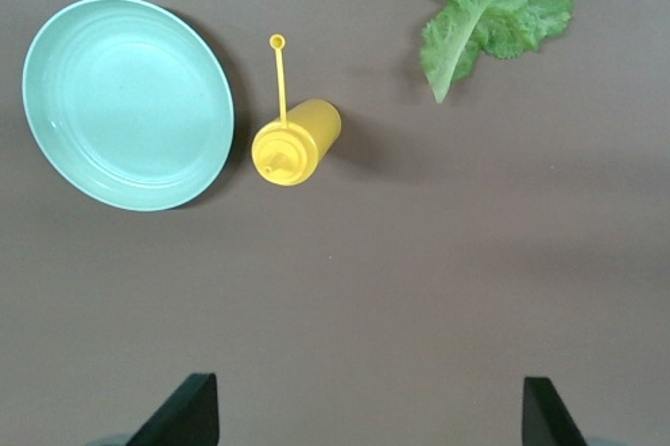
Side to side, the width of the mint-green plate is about 7.9 inches.
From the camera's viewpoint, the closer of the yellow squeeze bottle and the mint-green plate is the yellow squeeze bottle.
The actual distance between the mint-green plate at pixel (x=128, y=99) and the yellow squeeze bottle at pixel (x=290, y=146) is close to 9.5 inches.
